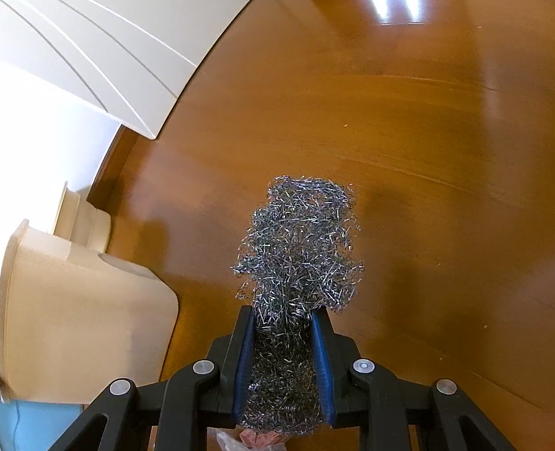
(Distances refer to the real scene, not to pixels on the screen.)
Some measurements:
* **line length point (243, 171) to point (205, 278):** 154 millimeters
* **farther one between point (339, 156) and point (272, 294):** point (339, 156)
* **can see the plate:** no
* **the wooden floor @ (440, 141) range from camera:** 218 millimeters
